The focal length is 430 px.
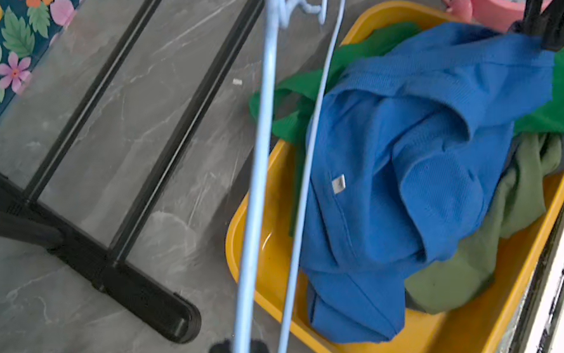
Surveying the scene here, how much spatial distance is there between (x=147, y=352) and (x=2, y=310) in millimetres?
207

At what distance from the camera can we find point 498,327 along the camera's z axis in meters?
0.397

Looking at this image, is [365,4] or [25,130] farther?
[25,130]

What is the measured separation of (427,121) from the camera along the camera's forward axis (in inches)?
14.87

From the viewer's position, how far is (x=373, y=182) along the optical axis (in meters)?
0.383

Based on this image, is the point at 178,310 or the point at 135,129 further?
the point at 135,129

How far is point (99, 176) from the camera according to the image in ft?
1.841

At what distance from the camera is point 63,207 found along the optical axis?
555 millimetres

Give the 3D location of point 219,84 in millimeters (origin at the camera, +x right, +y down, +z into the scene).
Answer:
(-87, -119, 565)

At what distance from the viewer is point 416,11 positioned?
481 mm

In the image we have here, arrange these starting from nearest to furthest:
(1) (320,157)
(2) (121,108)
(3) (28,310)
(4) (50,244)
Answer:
(1) (320,157) → (4) (50,244) → (3) (28,310) → (2) (121,108)

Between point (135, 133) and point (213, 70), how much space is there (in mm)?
135

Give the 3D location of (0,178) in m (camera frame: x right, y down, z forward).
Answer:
(-0.386, 0.002, 0.556)

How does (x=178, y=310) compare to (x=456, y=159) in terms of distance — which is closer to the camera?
(x=456, y=159)

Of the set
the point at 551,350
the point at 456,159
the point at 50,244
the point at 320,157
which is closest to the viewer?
the point at 456,159

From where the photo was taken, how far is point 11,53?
0.601 m

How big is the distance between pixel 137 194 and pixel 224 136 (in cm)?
13.2

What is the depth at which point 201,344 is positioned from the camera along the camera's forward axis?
0.486 m

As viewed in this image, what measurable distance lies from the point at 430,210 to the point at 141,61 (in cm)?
44.7

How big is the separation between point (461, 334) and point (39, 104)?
2.044ft

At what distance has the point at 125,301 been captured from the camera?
18.78 inches

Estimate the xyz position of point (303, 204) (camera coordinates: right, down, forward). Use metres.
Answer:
(0.017, 0.021, 0.383)

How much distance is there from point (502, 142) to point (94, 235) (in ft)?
1.542
